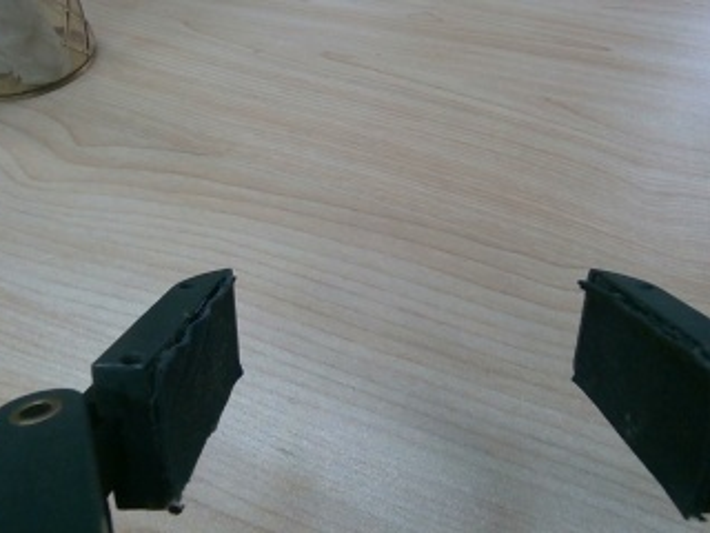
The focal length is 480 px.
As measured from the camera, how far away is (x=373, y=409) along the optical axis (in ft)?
0.46

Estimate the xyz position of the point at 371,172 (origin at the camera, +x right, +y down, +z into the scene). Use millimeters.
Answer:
(7, -39, 201)

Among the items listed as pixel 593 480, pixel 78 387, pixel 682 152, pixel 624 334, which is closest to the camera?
pixel 624 334

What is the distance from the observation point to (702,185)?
0.19m

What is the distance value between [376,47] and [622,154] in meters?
0.14

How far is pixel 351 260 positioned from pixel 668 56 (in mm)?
209

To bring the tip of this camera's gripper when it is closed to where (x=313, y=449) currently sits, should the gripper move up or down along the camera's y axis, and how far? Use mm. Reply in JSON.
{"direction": "down", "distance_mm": 45}

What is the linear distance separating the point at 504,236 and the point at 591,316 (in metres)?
0.09

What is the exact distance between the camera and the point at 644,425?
0.08 metres

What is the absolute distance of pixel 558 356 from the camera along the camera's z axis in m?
0.15

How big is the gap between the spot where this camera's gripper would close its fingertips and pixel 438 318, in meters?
0.05

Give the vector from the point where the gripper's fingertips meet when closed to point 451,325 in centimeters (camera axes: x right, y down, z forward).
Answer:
(2.0, 1.3, 4.5)

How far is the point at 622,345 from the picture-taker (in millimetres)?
84

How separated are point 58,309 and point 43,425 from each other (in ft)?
0.40

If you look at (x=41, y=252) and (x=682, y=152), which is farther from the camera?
(x=682, y=152)

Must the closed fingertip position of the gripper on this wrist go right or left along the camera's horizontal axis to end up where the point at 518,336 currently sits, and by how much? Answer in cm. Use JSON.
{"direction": "right", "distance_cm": 4.1}

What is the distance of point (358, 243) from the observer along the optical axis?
178mm

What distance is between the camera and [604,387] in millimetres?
90

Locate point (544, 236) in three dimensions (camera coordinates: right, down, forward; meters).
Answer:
(0.071, -0.011, 0.177)

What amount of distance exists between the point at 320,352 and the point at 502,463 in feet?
0.20

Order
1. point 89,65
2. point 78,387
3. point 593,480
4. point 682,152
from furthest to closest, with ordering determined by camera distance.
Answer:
point 89,65
point 682,152
point 78,387
point 593,480

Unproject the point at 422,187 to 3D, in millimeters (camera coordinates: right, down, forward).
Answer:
(27, -32, 194)

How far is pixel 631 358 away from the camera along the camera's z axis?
0.08m

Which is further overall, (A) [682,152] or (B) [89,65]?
(B) [89,65]

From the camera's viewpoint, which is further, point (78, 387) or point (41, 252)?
point (41, 252)

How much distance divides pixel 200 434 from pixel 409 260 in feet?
0.35

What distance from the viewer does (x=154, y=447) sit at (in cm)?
6.7
